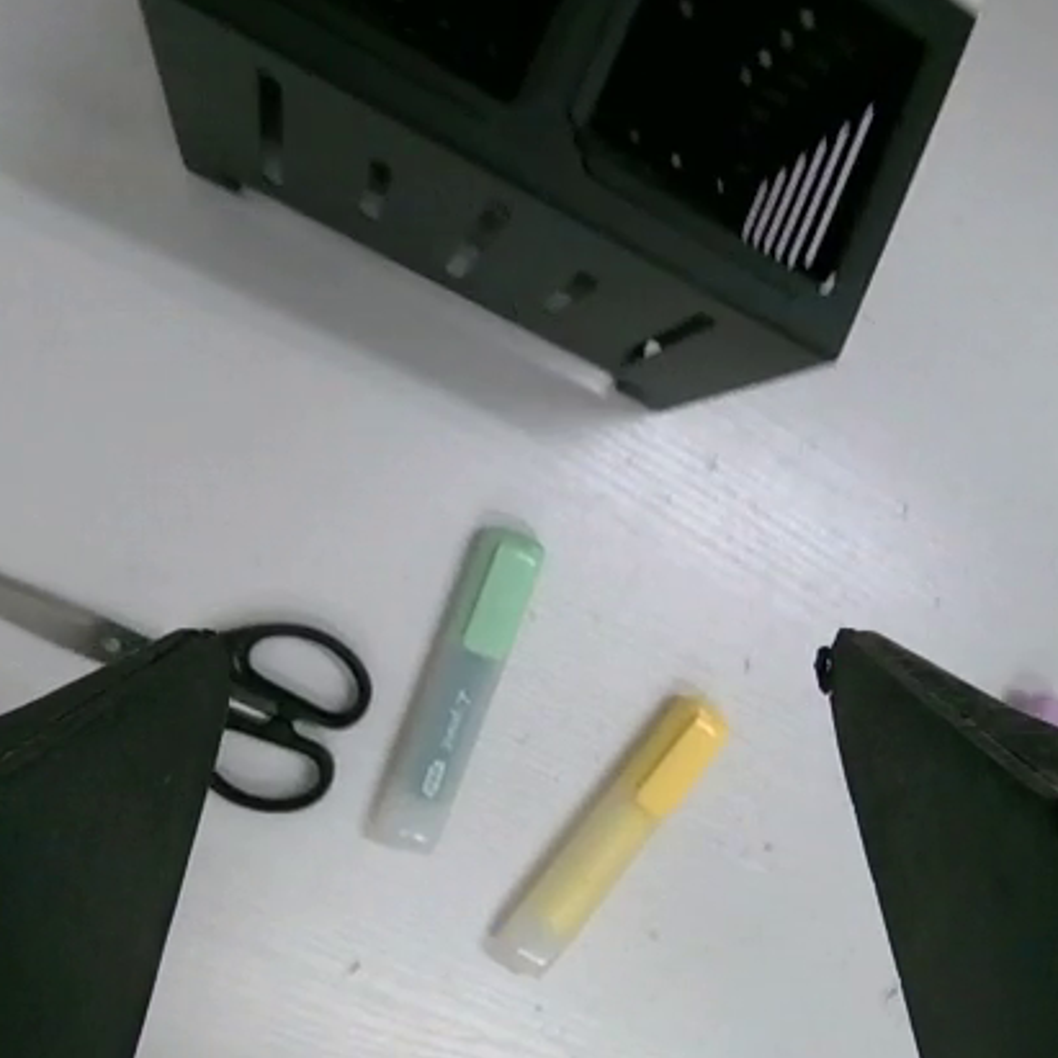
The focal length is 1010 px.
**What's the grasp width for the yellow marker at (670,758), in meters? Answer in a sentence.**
It measures about 0.025 meters.

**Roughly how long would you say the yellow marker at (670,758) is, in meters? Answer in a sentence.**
It's 0.122 meters long.

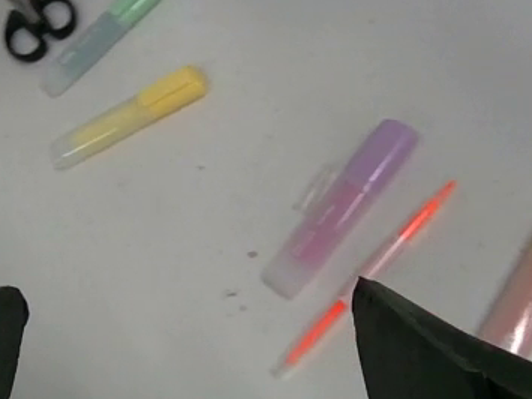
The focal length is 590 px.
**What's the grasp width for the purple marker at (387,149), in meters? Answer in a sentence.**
It measures about 0.024 meters.

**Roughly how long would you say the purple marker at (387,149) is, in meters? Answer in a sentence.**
It's 0.121 meters long.

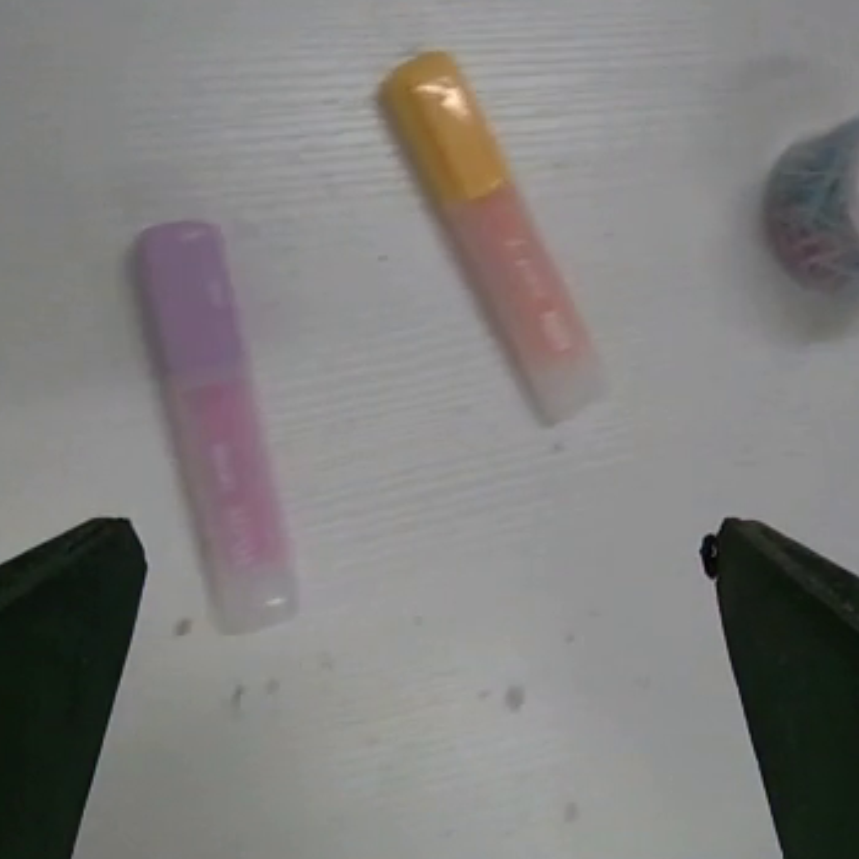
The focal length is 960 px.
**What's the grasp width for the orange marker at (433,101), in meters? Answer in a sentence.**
It measures about 0.023 meters.

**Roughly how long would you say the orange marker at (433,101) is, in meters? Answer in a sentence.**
It's 0.117 meters long.

